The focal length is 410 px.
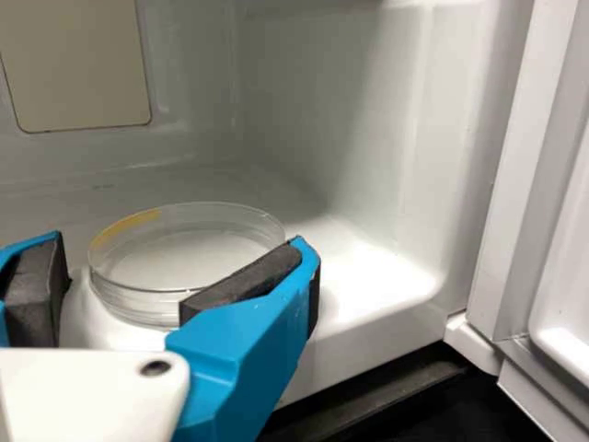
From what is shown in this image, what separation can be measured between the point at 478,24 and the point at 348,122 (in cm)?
9.8

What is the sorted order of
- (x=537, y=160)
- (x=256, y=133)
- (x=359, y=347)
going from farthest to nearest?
1. (x=256, y=133)
2. (x=359, y=347)
3. (x=537, y=160)

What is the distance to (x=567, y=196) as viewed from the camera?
0.13 m

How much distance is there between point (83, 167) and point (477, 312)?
326 millimetres

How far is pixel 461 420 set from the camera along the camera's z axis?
0.22 meters

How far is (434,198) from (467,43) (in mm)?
63

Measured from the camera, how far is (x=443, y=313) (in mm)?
206

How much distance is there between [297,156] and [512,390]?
0.20 metres

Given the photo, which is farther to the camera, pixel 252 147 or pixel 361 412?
pixel 252 147

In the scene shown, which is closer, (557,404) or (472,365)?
(557,404)

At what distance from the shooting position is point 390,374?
0.21 metres

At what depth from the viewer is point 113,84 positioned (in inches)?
13.50

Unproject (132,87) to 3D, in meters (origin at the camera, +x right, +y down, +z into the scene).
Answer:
(-0.133, -0.109, 0.349)

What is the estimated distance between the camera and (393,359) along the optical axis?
205 millimetres

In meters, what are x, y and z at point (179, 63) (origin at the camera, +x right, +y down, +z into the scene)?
(-0.095, -0.131, 0.353)

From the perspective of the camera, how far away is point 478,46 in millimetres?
141

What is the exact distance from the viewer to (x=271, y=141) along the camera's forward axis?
1.123 feet

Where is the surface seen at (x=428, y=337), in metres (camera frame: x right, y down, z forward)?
(0.069, 0.060, 0.210)

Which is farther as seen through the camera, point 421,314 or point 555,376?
point 421,314

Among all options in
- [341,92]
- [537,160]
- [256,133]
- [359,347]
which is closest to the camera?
[537,160]

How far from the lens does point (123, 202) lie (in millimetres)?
311

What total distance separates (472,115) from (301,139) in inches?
6.08

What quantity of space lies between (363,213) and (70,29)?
0.863 ft
